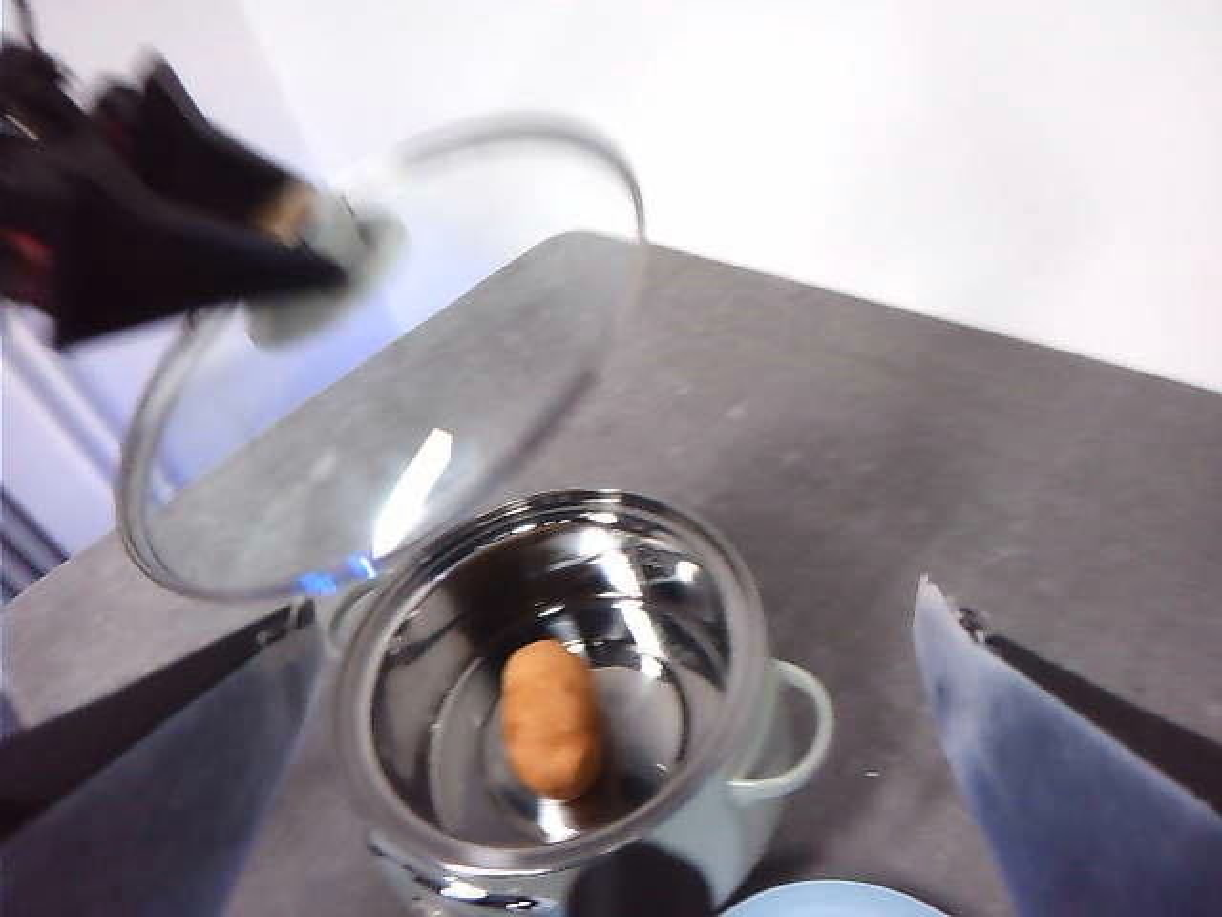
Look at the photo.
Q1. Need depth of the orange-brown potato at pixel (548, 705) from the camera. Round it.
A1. Approximately 47 centimetres.

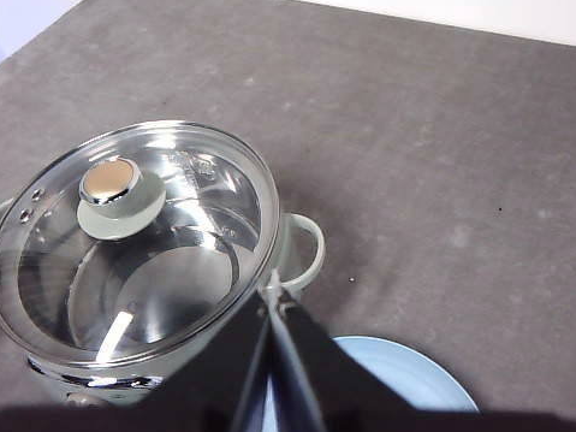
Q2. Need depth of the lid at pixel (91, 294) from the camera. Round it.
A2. Approximately 52 centimetres.

